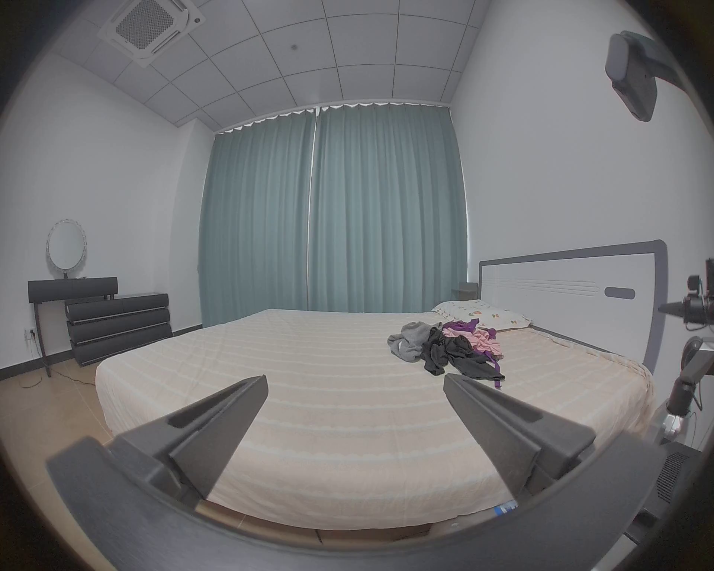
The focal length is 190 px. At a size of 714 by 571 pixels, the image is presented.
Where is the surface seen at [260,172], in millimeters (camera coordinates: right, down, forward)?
(-1179, -1393, 2015)

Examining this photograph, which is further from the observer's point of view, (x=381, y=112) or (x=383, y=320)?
(x=381, y=112)

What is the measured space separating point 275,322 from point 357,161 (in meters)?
1.85

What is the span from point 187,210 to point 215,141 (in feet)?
4.01

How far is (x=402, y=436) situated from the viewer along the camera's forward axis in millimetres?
319

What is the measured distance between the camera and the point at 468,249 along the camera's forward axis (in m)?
1.87

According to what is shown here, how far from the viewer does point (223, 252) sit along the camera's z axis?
2.12 metres

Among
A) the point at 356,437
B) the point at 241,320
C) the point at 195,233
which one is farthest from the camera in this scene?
the point at 195,233

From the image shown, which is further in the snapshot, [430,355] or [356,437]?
[430,355]

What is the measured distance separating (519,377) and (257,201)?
8.720 ft

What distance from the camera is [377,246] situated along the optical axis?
194.5 cm

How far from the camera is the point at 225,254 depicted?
211.4cm

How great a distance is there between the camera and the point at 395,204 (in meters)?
1.91

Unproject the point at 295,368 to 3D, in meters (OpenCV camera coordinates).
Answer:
(-0.212, 0.285, 0.615)

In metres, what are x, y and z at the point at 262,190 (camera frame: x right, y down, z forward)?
(-1.121, -1.138, 2.020)

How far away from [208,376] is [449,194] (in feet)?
7.86

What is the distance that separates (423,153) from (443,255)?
1192 millimetres

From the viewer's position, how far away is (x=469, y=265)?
1.86m

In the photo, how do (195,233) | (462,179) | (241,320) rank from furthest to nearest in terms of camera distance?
(195,233), (462,179), (241,320)

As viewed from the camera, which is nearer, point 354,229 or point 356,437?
point 356,437

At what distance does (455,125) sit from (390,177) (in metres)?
1.15

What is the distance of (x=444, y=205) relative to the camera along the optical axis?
187.5cm

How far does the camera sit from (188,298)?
2020 millimetres
